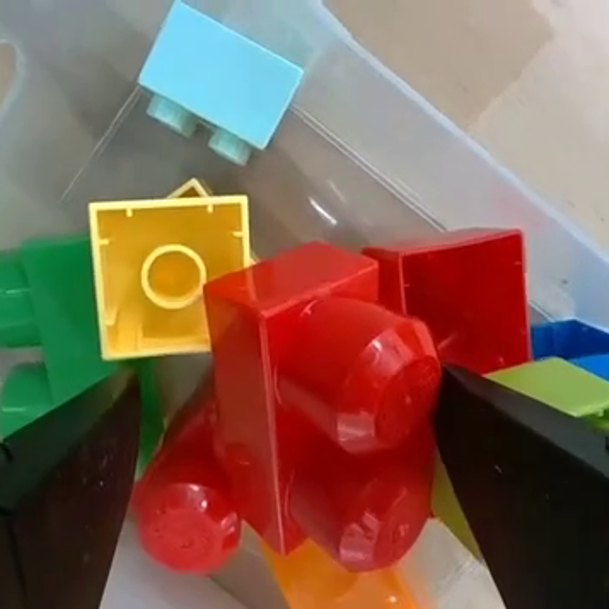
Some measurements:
How far must the end effector move forward until its tips are level with the pale blue block seen at (220,77)? In centimetres, please. Answer in a sentence. In the pointing direction, the distance still to close between the jaws and the pale blue block seen at (220,77) is 3.4 centimetres.
Side of the pale blue block seen at (220,77) with respect to the end effector: left or right? Answer in a sentence. In this image, the pale blue block seen at (220,77) sits on the gripper's left.
